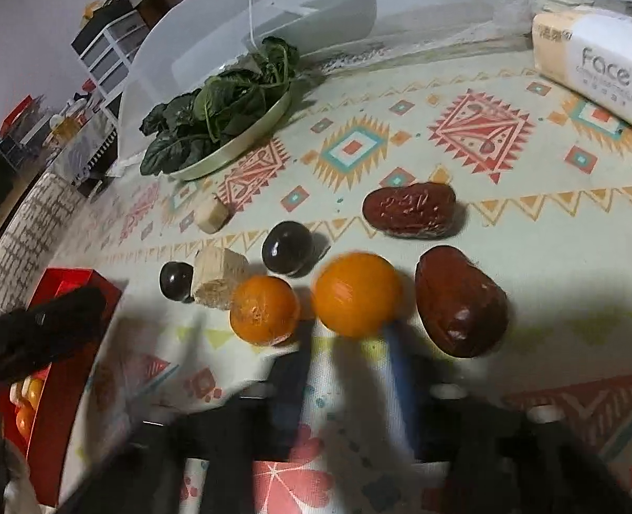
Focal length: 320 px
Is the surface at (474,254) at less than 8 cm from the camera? no
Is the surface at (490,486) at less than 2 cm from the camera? no
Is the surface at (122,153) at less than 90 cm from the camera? yes
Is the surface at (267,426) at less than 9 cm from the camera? yes
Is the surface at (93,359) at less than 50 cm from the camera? yes
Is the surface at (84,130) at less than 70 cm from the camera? no
